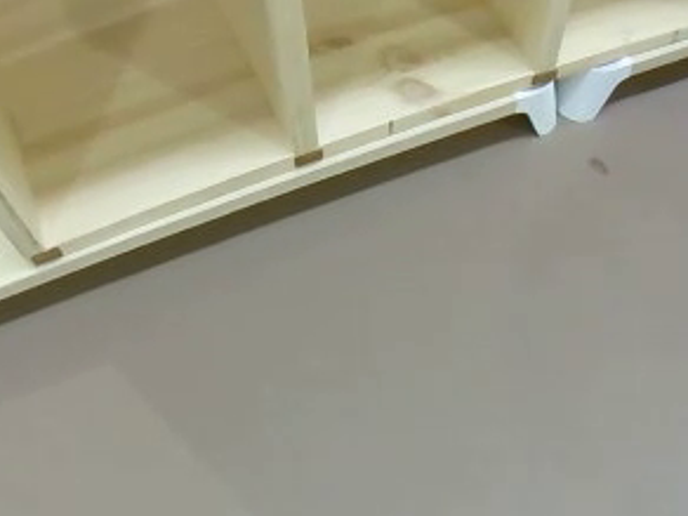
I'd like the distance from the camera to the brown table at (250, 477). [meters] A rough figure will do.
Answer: 0.54 meters
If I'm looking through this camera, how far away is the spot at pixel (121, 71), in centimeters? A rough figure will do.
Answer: 62 centimeters
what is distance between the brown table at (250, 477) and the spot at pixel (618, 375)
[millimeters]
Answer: 259 millimeters
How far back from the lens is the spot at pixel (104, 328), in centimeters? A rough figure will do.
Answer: 60 centimeters
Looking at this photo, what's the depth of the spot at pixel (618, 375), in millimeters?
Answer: 565 millimeters
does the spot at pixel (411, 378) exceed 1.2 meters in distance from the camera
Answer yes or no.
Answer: no
